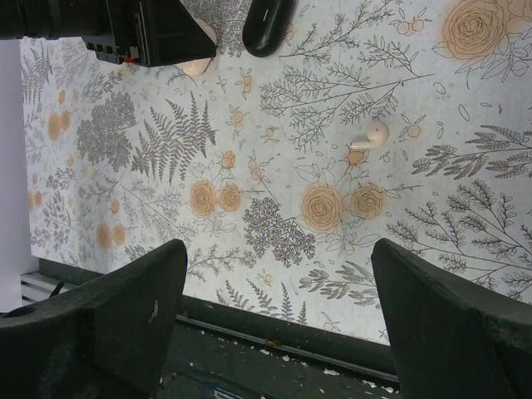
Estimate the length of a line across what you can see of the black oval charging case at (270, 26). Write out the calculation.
Actual span ≈ 3.7 cm
Edge pixels: (246, 18), (285, 31)
Span in the image = √((285 − 246)² + (31 − 18)²) = 41 px
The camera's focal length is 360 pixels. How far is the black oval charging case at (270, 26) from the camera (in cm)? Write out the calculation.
Distance from the camera = focal length × actual span / span in the image = 360 × 3.7 / 41 = 32.5 cm
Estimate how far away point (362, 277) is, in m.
0.294
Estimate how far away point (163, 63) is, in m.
0.310
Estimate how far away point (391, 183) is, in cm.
27.7
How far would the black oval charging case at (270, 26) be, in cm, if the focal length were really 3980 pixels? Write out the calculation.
Distance from the camera = focal length × actual span / span in the image = 3980 × 3.7 / 41 = 359.2 cm
